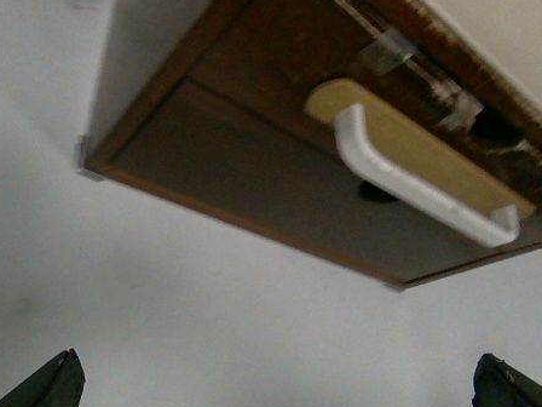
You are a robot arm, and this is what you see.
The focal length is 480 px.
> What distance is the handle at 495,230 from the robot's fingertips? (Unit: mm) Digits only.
269
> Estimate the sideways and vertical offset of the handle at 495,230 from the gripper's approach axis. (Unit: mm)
right 167; down 72
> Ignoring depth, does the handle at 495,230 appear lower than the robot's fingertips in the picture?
no
